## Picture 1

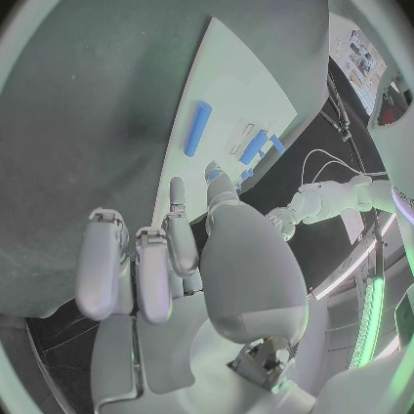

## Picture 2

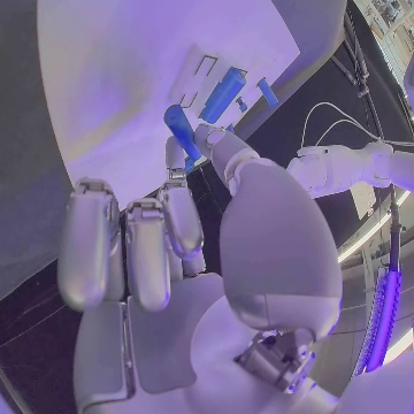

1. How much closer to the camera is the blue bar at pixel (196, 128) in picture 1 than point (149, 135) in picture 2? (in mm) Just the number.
50
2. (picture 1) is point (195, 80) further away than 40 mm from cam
yep
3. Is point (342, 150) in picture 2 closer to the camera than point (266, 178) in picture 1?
yep
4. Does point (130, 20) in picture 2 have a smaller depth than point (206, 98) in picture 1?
yep
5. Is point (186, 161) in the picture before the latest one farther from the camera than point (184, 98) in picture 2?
yep
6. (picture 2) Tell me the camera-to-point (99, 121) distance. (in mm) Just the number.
98
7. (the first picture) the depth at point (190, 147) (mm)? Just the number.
132
